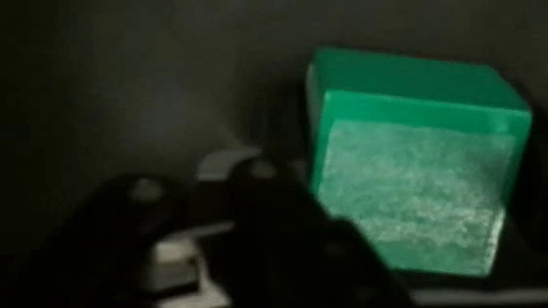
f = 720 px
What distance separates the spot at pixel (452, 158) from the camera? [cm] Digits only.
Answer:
14.9
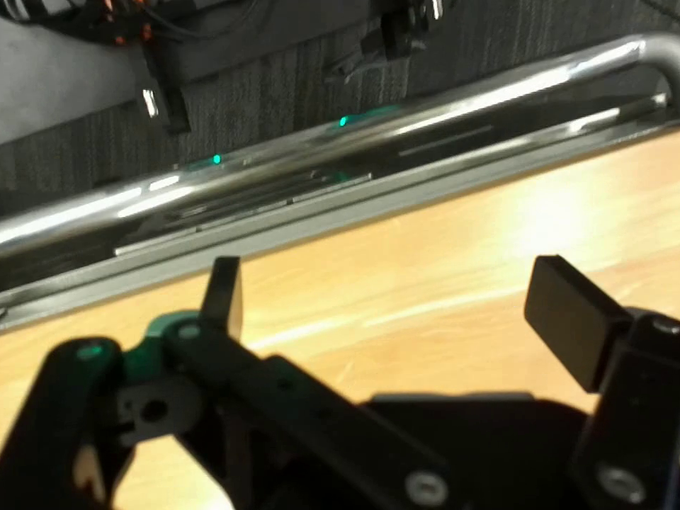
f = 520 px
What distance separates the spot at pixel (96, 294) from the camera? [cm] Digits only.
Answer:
30.5
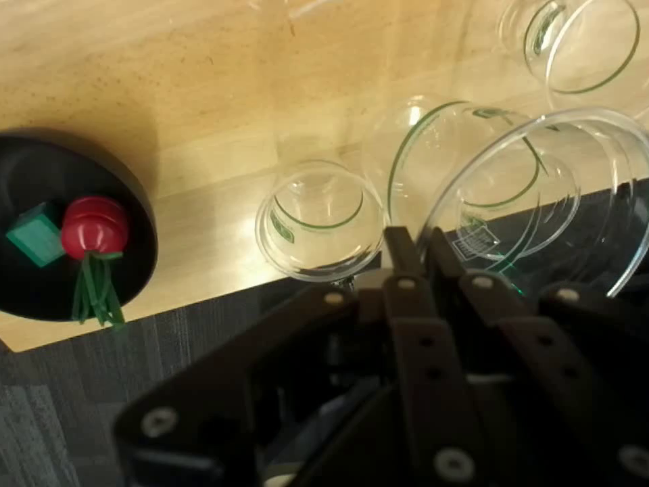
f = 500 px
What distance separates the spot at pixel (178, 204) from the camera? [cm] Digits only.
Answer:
45.4
